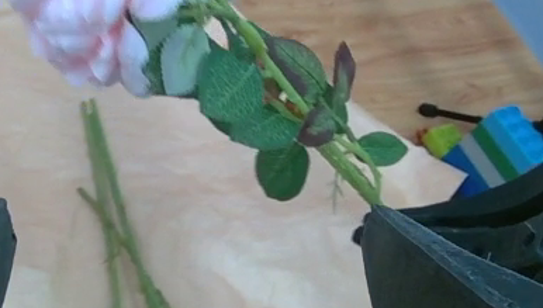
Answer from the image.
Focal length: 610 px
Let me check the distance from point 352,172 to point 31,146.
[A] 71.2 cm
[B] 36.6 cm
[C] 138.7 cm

B

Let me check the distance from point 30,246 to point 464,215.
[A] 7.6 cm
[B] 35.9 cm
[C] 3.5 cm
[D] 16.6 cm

B

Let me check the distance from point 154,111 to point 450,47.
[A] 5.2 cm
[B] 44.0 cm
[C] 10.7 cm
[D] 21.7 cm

B

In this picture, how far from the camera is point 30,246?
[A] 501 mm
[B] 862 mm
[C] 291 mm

A

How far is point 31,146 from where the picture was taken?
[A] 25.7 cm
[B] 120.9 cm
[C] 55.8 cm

C

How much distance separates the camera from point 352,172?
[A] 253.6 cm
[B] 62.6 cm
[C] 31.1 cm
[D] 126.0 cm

C

